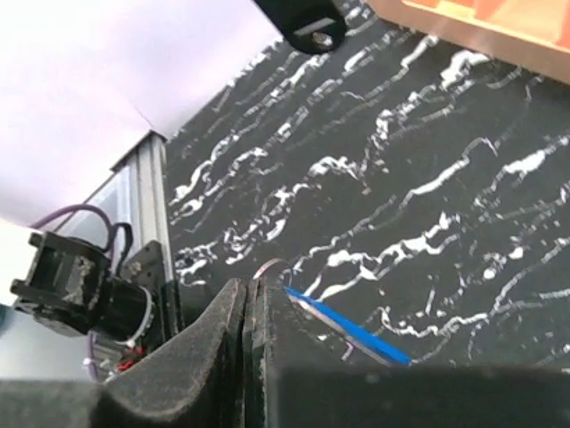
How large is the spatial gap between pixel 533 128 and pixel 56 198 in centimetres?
69.2

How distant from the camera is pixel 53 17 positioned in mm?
650

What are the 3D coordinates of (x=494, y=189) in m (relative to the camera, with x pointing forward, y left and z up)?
(0.392, -0.149, 0.017)

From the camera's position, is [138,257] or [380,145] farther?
[138,257]

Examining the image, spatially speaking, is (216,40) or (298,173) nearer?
(298,173)

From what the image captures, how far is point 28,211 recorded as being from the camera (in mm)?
844

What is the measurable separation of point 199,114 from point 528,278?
507 mm

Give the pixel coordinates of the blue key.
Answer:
(346,328)

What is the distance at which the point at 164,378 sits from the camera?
3.03 inches

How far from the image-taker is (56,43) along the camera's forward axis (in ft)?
2.204

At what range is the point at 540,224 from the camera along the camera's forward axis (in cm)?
35.8

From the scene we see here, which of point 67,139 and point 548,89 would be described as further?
point 67,139

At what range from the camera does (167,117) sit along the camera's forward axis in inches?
30.48

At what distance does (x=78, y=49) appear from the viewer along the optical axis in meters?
0.683

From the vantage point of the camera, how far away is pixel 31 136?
0.756m

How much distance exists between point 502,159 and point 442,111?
3.12 inches

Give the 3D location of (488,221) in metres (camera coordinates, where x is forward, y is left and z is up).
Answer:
(0.383, -0.142, -0.005)

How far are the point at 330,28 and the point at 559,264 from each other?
24.0 cm
